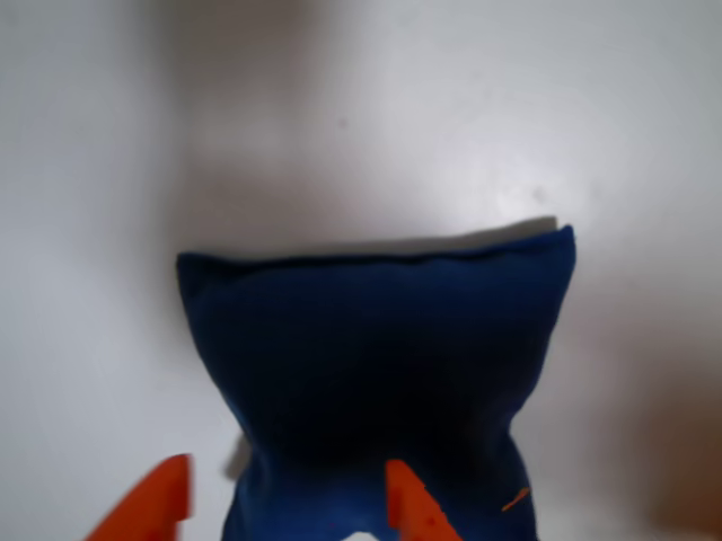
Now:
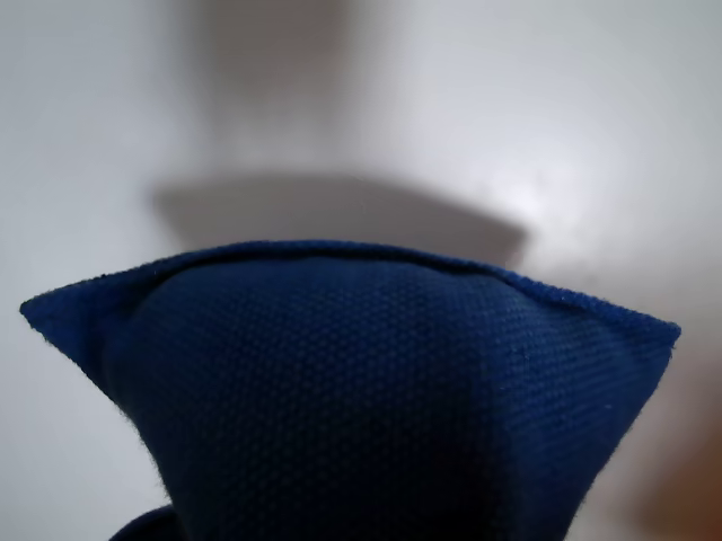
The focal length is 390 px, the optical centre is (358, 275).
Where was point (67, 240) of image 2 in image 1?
[83, 230]
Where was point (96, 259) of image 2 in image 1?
[115, 251]
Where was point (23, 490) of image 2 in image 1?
[17, 491]
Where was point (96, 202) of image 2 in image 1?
[119, 191]
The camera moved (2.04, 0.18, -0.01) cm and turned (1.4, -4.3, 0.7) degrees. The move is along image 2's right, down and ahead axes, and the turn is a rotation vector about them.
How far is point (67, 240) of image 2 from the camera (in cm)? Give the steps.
In image 1: (83, 230)
Lens distortion: small
With the camera's turn undone = (83, 230) rotated by (-1.4, 4.3, -0.7) degrees = (125, 245)
Disparity in x = 125 − 67 = 58 px
Pixels from centre = 125 − 358 = -233 px
Depth = (focal length × move right − pixels from centre × move ahead) / disparity = (390 × 2.04 − (-233) × (-0.01)) / 58 = (795.6 − 2.33) / 58 = 793.27 / 58 = 13.7 cm
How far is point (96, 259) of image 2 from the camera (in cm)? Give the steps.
In image 1: (115, 251)
Lens distortion: small
With the camera's turn undone = (115, 251) rotated by (-1.4, 4.3, -0.7) degrees = (154, 264)
Disparity in x = 154 − 96 = 58 px
Pixels from centre = 154 − 358 = -204 px
Depth = (focal length × move right − pixels from centre × move ahead) / disparity = (390 × 2.04 − (-204) × (-0.01)) / 58 = (795.6 − 2.04) / 58 = 793.56 / 58 = 13.7 cm
